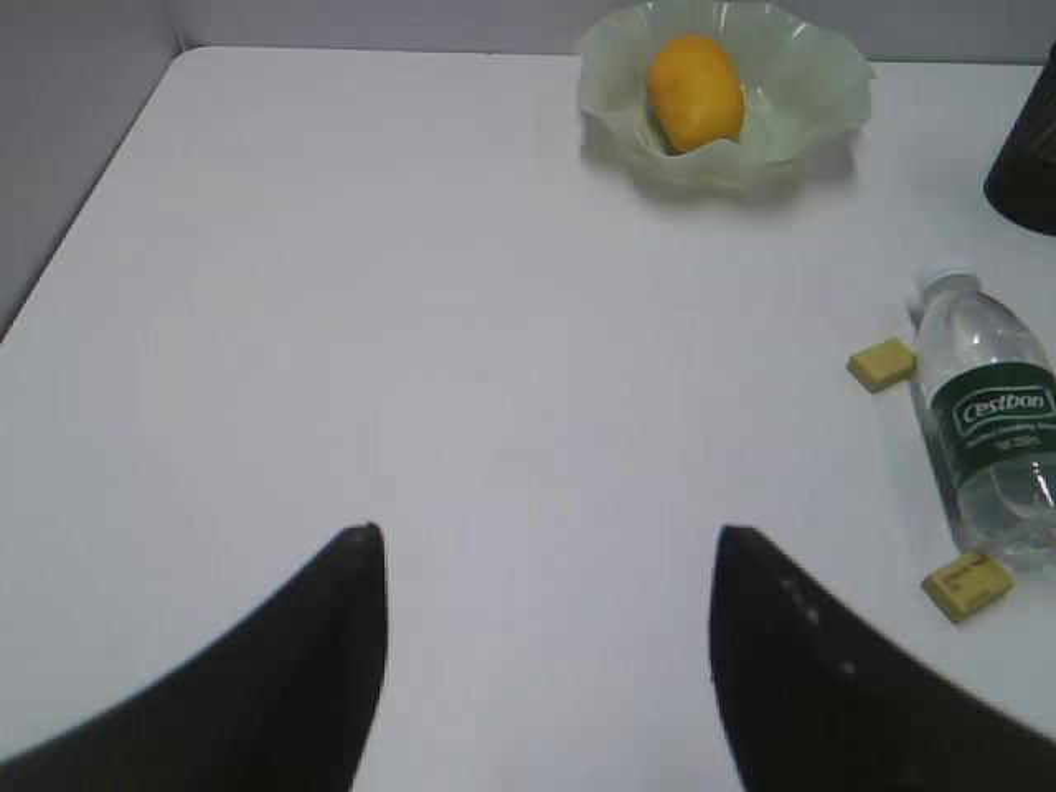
1. Would you mind estimating how wide the yellow mango is, in cm? Leave out the unit.
6.1
2. what's the real distance the bottle at column 984, row 370 to the yellow mango at column 690, row 81
(Unit: cm) Leave out the unit.
28.3
3. I want to know how far the bottle is from the camera. (Unit: cm) Leave out the unit.
39.0
